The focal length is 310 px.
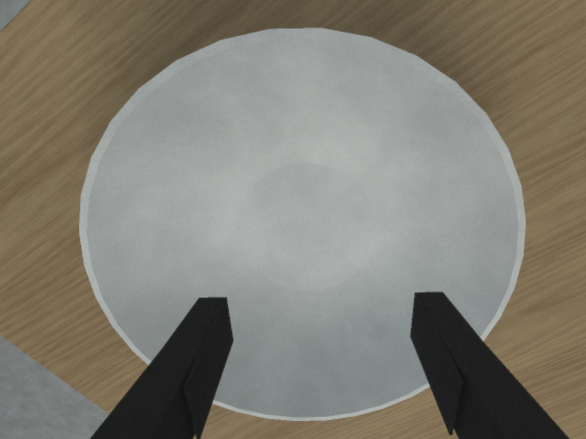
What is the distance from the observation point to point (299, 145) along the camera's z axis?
160 millimetres

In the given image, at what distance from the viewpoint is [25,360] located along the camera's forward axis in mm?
1571

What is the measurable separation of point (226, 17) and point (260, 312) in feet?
0.52

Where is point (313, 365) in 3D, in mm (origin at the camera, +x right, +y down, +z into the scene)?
(13, 89, 188)

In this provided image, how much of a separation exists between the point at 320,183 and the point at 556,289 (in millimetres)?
171

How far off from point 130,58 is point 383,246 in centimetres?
16.2

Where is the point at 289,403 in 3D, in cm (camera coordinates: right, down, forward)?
(-0.1, 10.5, 17.7)

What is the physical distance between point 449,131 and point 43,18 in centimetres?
18.7

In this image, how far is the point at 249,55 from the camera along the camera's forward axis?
11.0cm

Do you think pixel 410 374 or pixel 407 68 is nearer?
pixel 407 68

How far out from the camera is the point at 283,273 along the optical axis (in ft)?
0.63

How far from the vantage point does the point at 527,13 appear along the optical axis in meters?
0.14

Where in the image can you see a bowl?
[302, 215]

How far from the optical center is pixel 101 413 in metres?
1.70

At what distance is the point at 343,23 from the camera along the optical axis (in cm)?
14.2

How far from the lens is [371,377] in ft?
0.58
